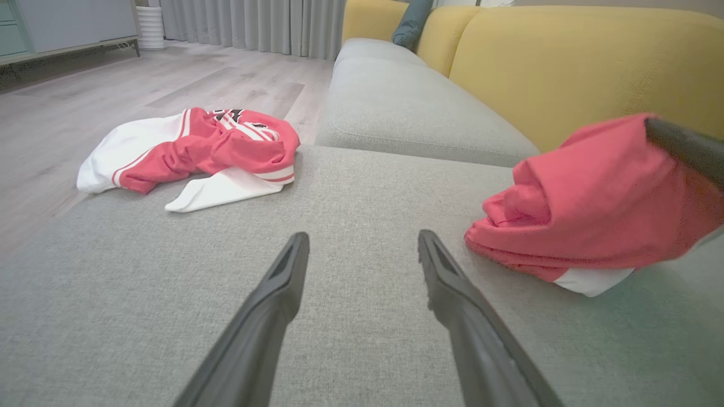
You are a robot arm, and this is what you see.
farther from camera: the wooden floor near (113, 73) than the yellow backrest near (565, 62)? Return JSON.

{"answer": true}

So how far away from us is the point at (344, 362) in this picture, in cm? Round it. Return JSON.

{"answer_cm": 17}

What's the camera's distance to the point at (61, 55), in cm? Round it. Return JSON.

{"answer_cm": 202}

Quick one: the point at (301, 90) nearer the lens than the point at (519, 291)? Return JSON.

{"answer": false}

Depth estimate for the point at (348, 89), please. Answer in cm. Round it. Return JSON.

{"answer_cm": 84}

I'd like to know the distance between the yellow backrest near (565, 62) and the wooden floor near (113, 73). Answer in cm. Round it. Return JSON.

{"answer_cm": 260}

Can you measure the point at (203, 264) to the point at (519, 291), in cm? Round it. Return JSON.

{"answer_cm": 26}

